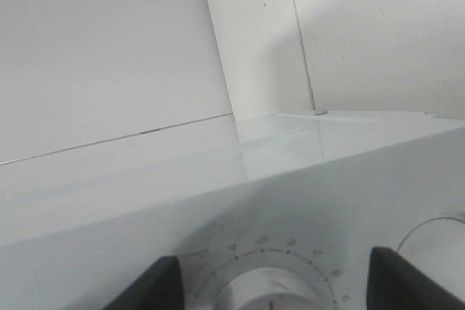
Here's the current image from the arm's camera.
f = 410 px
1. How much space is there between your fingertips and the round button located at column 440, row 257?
Roughly 6.3 cm.
